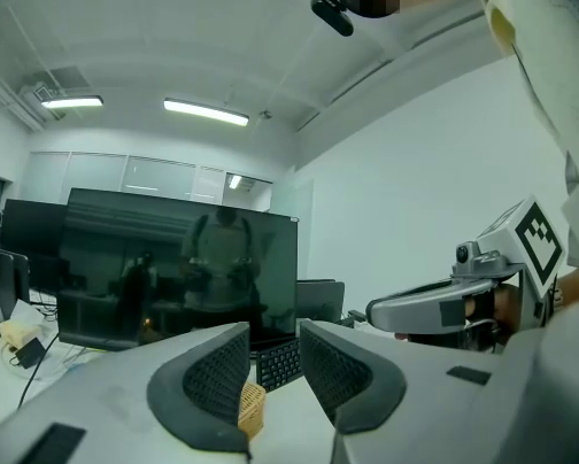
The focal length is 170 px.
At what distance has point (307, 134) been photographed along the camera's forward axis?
2995mm

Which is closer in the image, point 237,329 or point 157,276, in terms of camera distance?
point 237,329

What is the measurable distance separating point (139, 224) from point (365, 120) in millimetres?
2376

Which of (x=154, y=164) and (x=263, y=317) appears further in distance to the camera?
(x=154, y=164)

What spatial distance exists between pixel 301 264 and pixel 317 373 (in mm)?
2400

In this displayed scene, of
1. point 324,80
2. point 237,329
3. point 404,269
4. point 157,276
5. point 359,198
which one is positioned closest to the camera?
point 237,329

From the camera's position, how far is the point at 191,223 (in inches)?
14.31

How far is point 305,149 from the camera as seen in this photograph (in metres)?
2.970

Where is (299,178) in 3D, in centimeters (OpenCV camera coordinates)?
(17.4, -91.7, 291.7)

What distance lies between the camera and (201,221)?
0.377 meters

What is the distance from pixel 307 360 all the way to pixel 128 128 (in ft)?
11.765

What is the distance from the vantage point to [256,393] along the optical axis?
244 millimetres

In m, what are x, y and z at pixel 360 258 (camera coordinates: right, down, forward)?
(0.691, 0.259, 1.636)

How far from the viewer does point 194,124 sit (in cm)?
242.6

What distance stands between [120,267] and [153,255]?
0.080m

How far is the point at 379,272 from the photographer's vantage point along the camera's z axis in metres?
1.425

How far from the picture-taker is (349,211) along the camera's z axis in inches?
72.82

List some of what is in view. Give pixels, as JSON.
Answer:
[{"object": "wicker box", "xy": [253, 408]}]
